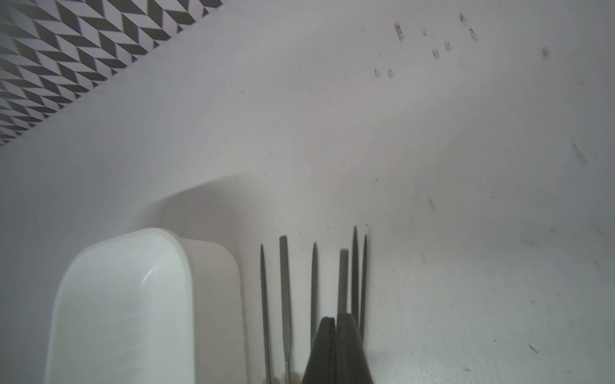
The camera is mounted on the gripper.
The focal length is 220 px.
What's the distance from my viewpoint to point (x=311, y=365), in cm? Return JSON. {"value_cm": 6.3}
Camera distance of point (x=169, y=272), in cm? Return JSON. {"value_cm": 23.7}
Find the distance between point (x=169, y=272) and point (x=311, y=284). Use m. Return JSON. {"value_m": 0.169}
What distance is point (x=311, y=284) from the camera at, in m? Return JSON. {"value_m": 0.186}
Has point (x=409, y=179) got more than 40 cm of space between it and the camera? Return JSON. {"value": false}
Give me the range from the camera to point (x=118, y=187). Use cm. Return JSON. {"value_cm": 29.5}
